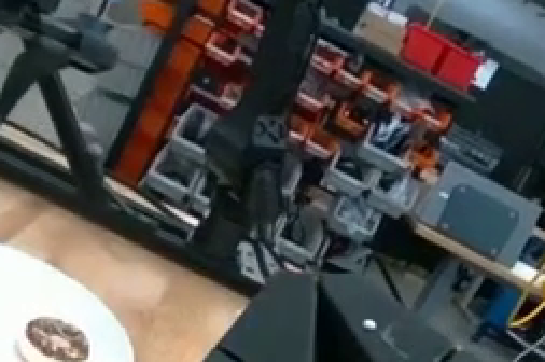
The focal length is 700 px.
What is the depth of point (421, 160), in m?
2.301
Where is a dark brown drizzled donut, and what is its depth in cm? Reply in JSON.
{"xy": [57, 337], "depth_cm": 46.4}
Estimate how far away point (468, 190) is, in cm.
227.6
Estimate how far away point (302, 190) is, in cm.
232.2
